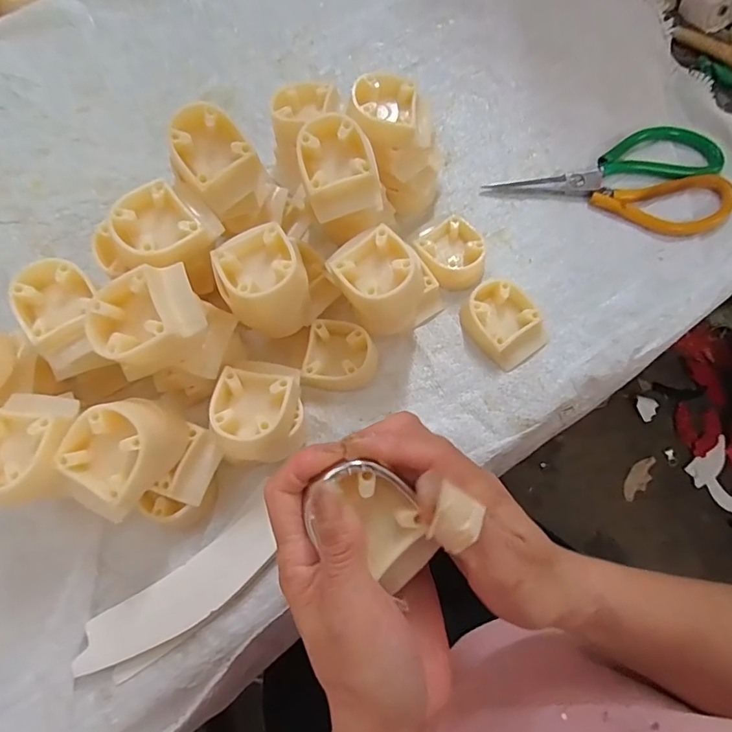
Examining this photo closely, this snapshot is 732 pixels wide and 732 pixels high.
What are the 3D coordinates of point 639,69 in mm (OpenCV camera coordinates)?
(241, -261, 427)

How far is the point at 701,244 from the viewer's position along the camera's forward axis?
0.38m

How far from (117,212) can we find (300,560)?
23.0cm

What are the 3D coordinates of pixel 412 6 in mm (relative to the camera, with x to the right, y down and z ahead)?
(47, -362, 488)

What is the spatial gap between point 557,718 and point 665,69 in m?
0.51

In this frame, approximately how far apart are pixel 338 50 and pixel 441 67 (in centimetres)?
10.3

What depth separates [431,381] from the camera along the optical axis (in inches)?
13.85

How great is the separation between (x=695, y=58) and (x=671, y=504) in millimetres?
862

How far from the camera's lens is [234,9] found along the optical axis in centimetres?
49.3

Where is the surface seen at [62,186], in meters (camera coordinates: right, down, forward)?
(-0.265, -0.157, 0.424)

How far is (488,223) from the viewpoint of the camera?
1.306 feet

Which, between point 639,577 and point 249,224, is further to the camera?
point 249,224

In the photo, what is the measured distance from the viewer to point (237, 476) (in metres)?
0.34

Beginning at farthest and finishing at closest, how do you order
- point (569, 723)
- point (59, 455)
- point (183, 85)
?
point (183, 85)
point (59, 455)
point (569, 723)

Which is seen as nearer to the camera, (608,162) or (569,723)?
(569,723)

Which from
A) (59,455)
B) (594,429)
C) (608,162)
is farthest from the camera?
(594,429)

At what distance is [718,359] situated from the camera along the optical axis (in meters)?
1.06

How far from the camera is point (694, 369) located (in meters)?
1.10

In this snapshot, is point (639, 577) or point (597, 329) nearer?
point (639, 577)

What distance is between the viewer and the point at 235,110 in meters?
0.45

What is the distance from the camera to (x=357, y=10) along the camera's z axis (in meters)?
0.49

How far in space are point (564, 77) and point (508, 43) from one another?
0.215ft

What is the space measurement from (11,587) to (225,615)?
0.459 feet
